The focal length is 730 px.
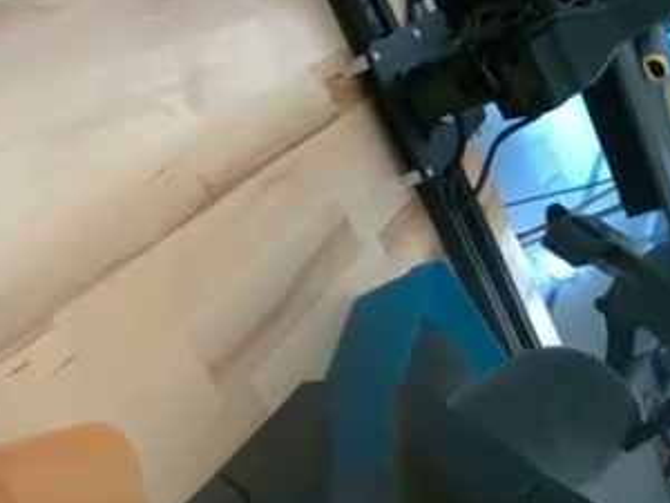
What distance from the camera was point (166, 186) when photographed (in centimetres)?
39.7

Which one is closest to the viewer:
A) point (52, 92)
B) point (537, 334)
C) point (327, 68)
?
point (52, 92)

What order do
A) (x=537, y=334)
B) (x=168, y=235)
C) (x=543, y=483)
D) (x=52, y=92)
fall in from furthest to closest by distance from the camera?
(x=537, y=334) > (x=168, y=235) > (x=52, y=92) > (x=543, y=483)

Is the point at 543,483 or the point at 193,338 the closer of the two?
the point at 543,483

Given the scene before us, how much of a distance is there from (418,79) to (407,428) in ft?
1.846

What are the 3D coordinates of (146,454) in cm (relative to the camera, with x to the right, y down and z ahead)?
(-8.9, 9.6, 33.4)

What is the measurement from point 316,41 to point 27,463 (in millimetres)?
403

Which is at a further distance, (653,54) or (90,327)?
(653,54)

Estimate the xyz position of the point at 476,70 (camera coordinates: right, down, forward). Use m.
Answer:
(0.116, -0.148, 0.610)

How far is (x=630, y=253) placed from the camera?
0.384m

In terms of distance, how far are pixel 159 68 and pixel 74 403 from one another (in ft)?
0.670

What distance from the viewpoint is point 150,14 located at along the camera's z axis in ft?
1.402

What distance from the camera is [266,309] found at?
1.438ft

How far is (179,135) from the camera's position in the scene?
418mm

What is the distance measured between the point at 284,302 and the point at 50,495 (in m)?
0.201

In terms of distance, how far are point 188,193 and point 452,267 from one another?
32.7cm

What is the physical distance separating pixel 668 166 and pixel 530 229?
0.325 m

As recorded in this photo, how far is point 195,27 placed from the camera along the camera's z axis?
0.458m

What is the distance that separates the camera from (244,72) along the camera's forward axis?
0.487m

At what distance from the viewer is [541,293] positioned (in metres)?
0.790

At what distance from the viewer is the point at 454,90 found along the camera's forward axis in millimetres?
620

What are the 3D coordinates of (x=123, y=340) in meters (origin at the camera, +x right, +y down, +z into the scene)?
(-0.102, 0.043, 0.342)
